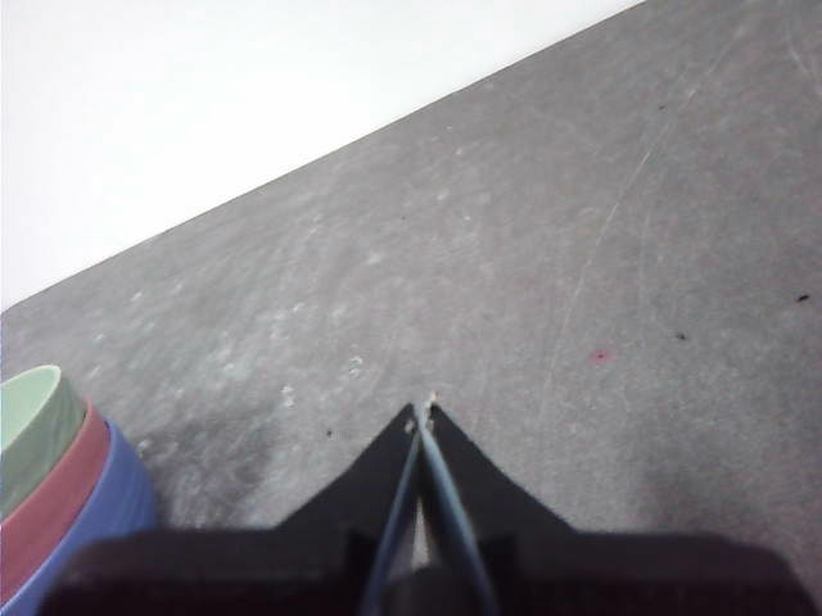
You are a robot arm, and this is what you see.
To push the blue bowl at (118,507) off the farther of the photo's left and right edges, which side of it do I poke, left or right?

left

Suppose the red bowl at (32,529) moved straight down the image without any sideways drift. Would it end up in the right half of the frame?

no

